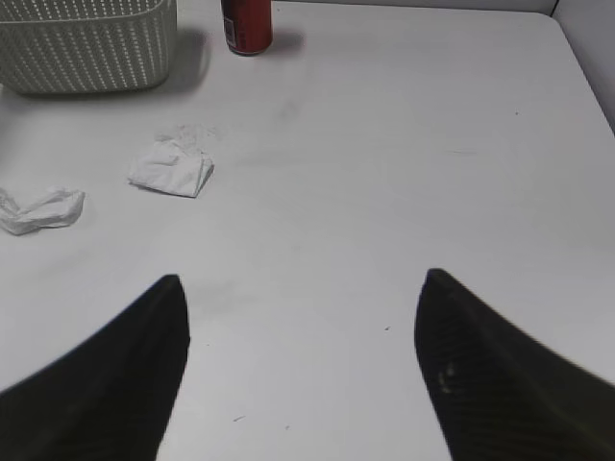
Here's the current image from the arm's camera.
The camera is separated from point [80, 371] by 7.7 centimeters.
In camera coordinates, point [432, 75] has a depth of 53.0 centimeters.
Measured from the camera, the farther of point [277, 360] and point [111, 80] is point [111, 80].
